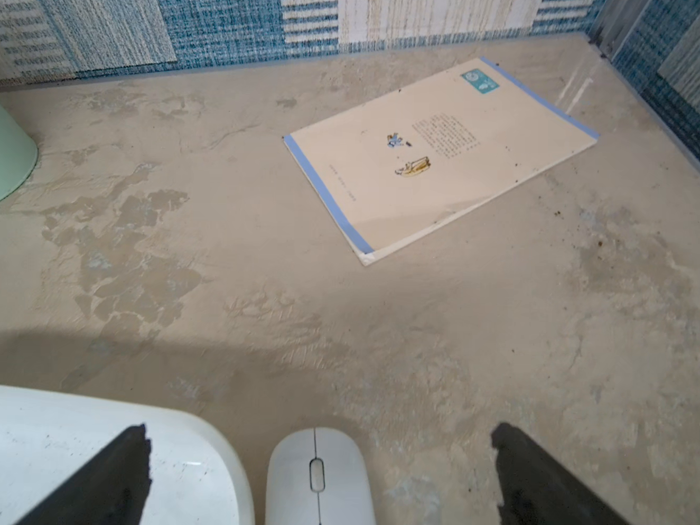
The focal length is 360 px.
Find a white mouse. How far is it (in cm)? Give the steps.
Position in the image: (319, 506)
Edges: (266, 497), (371, 497)
Apparent size = 371 - 266 = 105 px
Physical size ~ 5.7 cm
Depth = focal length * physical size / apparent size = 360 * 5.7 / 105 = 19.5 cm
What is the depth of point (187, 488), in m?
0.215
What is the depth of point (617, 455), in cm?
21.7
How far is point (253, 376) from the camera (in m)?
0.249
